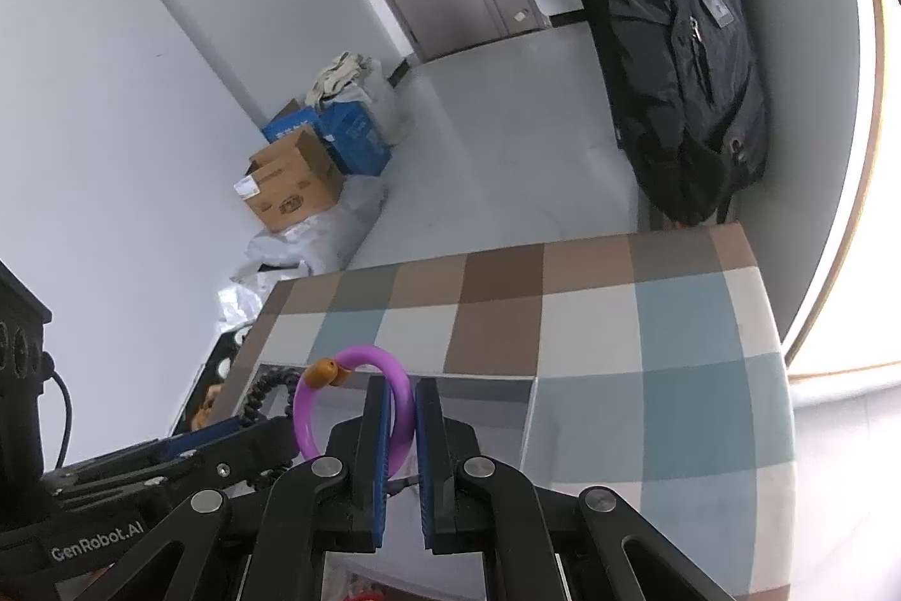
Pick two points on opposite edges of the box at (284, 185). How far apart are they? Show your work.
Physical size ≈ 29.1 cm
Edge pixels: (250, 208), (329, 156)
Apparent size = sqrt((329 - 250)^2 + (208 - 156)^2) = 95 px
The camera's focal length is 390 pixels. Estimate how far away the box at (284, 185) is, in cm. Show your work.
Distance = focal length * physical size / apparent size = 390 * 29.1 / 95 = 119.5 cm
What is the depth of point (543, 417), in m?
0.20
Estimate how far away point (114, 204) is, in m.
0.83
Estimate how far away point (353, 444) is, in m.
0.09
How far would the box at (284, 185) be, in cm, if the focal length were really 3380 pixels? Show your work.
Distance = focal length * physical size / apparent size = 3380 * 29.1 / 95 = 1035.3 cm
